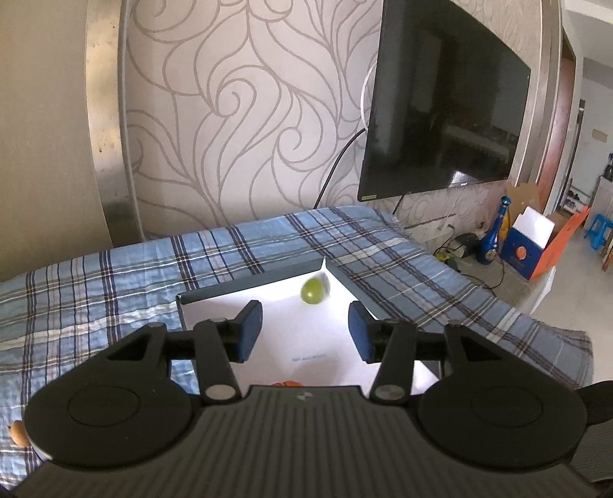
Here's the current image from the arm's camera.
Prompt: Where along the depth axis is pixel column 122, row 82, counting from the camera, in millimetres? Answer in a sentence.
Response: The z-distance from the camera to pixel column 122, row 82 is 319 mm.

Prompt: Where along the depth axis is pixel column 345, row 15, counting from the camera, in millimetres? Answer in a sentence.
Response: The z-distance from the camera to pixel column 345, row 15 is 454 mm.

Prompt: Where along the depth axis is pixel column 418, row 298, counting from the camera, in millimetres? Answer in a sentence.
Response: The z-distance from the camera to pixel column 418, row 298 is 336 mm.

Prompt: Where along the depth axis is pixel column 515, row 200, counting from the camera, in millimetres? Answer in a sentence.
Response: The z-distance from the camera to pixel column 515, row 200 is 1091 mm.

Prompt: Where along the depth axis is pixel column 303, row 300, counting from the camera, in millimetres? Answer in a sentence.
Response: The z-distance from the camera to pixel column 303, row 300 is 313 mm.

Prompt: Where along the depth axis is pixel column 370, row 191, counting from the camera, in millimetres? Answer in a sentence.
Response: The z-distance from the camera to pixel column 370, row 191 is 619 mm.

